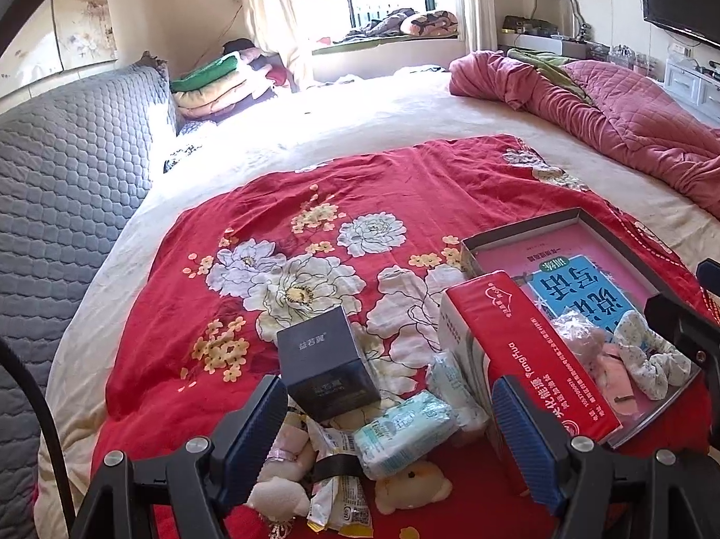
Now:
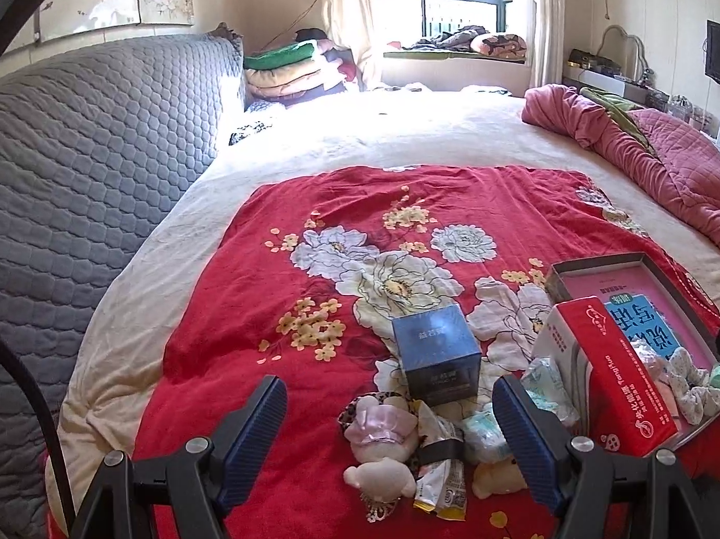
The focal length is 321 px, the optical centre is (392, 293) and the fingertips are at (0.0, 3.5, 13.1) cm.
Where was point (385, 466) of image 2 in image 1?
[275, 485]
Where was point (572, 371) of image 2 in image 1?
[471, 366]
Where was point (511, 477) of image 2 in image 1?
[412, 491]
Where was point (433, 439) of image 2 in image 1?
[323, 454]
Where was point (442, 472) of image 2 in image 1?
[330, 490]
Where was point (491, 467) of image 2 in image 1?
[385, 483]
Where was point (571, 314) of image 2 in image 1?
[465, 298]
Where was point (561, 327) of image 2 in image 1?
[453, 315]
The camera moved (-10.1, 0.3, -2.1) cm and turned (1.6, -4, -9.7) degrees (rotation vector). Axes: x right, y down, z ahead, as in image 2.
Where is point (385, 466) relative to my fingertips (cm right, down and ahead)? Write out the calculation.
In image 1: (275, 485)
Lens distortion: too large to triangulate
Depth ≈ 23.7 cm
Right of the camera ≈ -0.5 cm
Down from the camera ≈ 14.2 cm
From the fingertips = (right, down, depth) - fingertips = (-0.5, 14.2, 23.7) - (0.0, 3.5, 13.1) = (-0.5, 10.7, 10.6) cm
Between the fingers? no
